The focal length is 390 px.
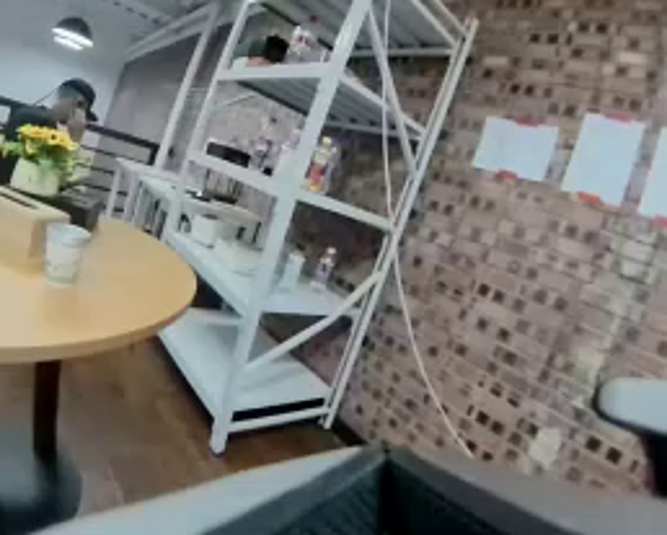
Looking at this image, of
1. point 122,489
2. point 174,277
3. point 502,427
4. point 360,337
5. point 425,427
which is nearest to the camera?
point 174,277

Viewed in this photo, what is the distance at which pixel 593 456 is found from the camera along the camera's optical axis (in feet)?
3.011

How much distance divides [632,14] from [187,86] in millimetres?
3318

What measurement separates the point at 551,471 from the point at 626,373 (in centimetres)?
37.0

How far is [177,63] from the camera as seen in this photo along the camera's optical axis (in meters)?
3.610

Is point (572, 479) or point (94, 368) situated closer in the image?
point (572, 479)

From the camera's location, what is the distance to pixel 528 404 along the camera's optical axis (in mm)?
1079

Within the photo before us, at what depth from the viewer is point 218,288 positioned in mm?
1352

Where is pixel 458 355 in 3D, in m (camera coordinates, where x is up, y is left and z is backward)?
(-0.303, -0.425, -1.272)

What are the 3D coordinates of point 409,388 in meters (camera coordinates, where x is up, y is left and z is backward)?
(-0.452, -0.278, -1.389)

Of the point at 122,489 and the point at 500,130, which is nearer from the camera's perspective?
the point at 122,489

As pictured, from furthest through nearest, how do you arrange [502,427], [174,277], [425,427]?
1. [425,427]
2. [502,427]
3. [174,277]

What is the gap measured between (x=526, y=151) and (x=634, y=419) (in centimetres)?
123.5

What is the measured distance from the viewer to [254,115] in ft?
8.150

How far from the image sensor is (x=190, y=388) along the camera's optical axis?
1.558 m

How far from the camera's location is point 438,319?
134.7cm

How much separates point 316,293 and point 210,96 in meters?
1.029

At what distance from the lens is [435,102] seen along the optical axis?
141.1 cm

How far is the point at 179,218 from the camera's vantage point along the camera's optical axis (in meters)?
1.807

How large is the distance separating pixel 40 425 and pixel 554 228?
160.0 centimetres

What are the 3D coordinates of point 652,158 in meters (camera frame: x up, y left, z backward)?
(0.310, -0.914, -0.892)

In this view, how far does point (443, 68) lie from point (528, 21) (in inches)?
15.44

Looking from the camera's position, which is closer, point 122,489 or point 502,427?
point 122,489
